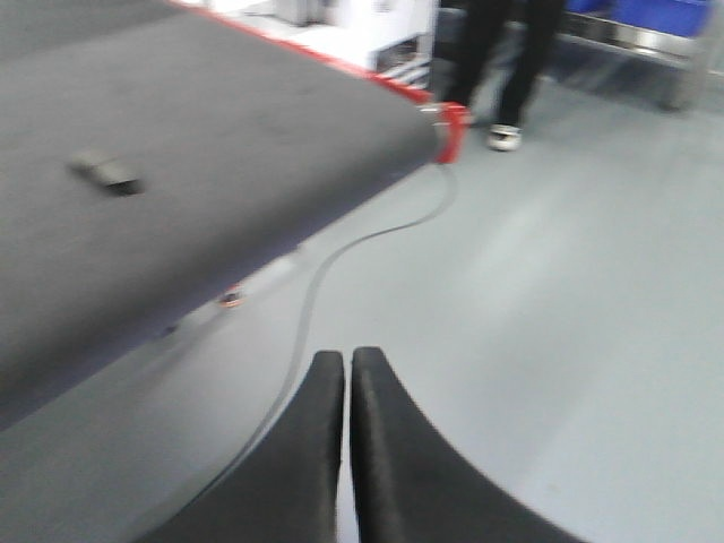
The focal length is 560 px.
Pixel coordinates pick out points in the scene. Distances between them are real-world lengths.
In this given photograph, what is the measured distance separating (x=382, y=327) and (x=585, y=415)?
548 mm

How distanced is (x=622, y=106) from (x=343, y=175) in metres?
2.544

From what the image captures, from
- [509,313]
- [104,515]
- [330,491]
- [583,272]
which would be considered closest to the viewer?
[330,491]

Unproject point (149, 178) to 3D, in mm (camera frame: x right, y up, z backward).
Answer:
(-229, 78, -645)

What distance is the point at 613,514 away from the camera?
3.843 ft

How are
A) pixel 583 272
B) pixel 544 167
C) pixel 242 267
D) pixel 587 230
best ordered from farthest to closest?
pixel 544 167, pixel 587 230, pixel 583 272, pixel 242 267

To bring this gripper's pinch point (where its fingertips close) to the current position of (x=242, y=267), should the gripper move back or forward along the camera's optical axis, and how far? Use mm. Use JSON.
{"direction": "forward", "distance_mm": 460}

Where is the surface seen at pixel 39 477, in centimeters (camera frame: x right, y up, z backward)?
(-65.4, -48.9, -118.4)

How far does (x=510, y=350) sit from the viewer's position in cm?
150.8

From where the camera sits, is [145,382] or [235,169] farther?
[145,382]

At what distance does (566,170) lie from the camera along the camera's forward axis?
89.46 inches

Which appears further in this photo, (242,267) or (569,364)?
(569,364)

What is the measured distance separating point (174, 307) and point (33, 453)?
0.953 metres

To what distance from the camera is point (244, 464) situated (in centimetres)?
7.3

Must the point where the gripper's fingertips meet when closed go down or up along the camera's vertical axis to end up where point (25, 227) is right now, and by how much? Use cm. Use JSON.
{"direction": "up", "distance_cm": 4.8}

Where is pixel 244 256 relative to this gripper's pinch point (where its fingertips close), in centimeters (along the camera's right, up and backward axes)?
(-10.9, 2.0, -46.3)

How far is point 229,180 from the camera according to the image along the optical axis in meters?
0.652

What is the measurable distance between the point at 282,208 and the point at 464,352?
1.005m

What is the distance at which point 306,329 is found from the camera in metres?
1.542

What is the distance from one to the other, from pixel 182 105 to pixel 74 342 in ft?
1.380

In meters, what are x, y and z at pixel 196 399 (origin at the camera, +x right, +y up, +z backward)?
(-0.369, -0.371, -1.350)

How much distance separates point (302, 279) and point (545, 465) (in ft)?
2.728

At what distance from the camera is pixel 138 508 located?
1145 millimetres

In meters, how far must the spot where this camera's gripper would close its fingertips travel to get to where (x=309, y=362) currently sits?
1.364

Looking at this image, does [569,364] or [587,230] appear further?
[587,230]

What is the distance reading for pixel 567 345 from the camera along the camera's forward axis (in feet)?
5.019

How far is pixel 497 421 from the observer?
1335 millimetres
